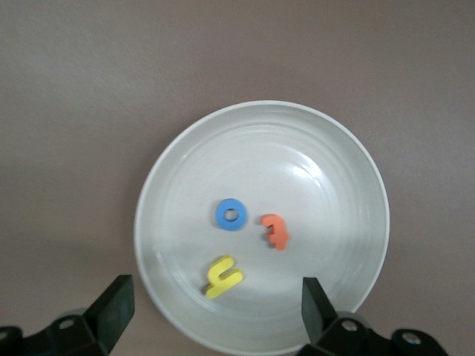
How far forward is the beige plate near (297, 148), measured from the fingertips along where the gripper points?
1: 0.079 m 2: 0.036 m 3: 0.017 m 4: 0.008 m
1
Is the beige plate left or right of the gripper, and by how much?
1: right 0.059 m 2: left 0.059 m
1
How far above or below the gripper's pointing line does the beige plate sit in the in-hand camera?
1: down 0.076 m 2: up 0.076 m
2
